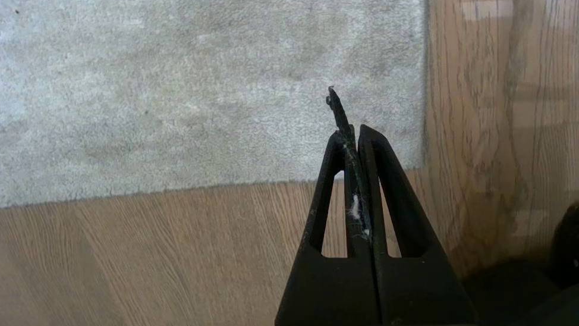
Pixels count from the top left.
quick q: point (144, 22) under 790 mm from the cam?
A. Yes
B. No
A

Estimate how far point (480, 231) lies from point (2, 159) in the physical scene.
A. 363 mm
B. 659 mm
B

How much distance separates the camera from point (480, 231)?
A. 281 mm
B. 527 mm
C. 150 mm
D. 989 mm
B

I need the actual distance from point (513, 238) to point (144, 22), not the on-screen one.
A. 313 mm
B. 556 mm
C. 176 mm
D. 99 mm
B

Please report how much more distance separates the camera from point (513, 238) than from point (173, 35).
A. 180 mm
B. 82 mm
B

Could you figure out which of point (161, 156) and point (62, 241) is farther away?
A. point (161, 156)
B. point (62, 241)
B

